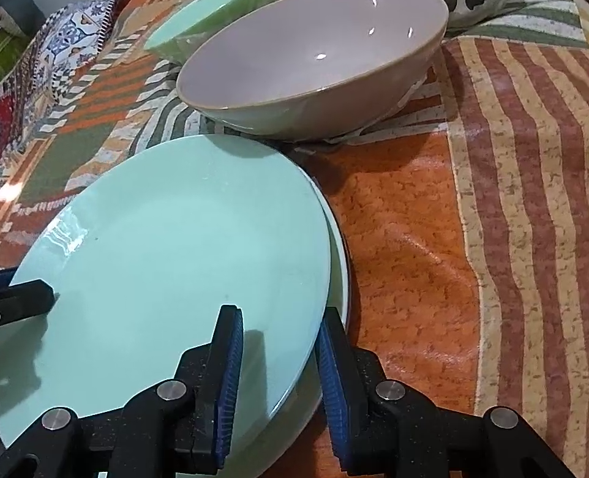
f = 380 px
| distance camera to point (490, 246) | 0.143 m |
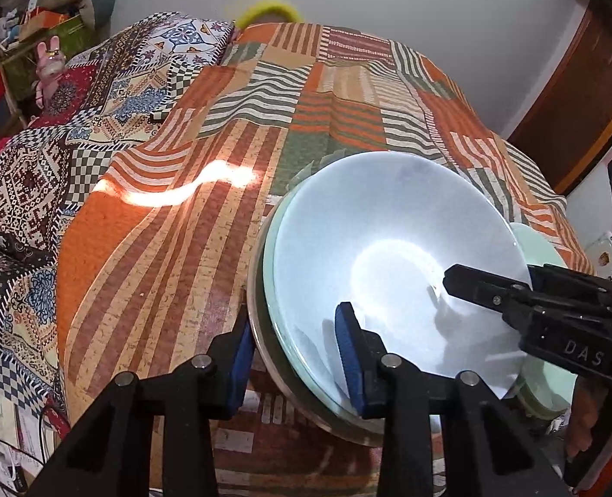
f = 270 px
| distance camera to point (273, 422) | 0.115 m |
